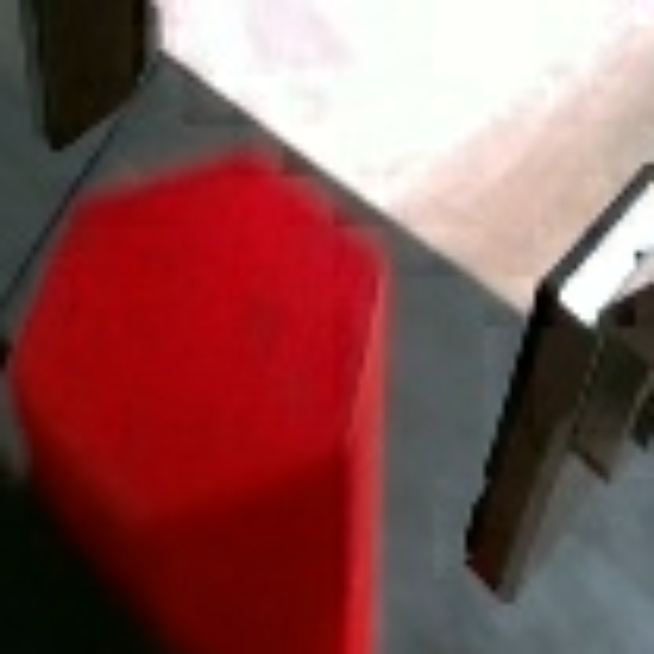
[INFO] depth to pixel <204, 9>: 76 cm
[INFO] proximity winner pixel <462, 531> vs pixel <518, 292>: Pixel <462, 531>
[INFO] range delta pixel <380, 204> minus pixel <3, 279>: 18 cm
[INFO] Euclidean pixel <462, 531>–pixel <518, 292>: 21 cm
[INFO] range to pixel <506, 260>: 60 cm
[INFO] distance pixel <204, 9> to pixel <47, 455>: 67 cm
